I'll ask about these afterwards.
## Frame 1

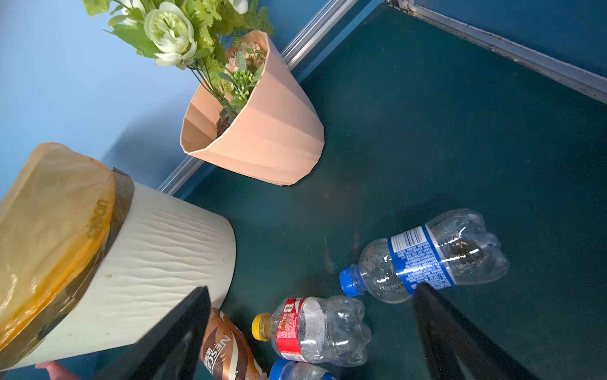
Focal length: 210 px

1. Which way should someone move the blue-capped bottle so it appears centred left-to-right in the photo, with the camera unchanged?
Left
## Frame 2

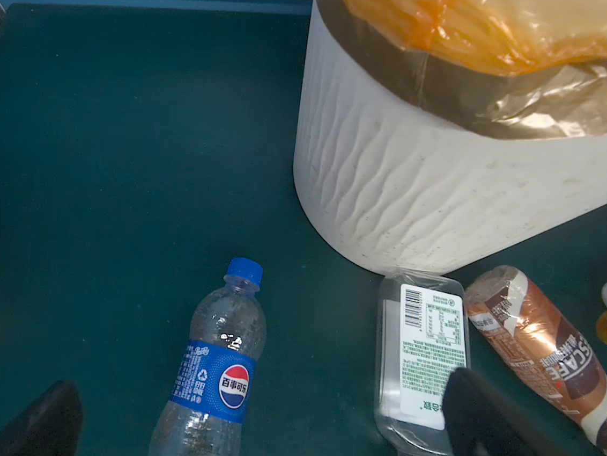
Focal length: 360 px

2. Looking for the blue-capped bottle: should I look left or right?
Left
